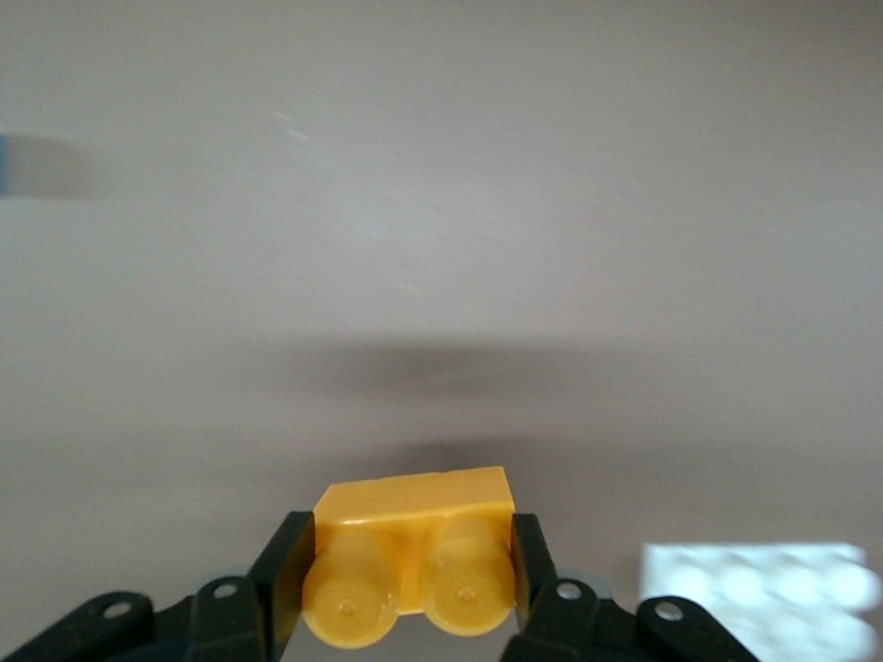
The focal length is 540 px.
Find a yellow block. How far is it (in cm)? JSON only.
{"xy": [418, 544], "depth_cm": 15.5}
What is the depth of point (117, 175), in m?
0.287
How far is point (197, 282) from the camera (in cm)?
29.4
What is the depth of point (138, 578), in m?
0.309
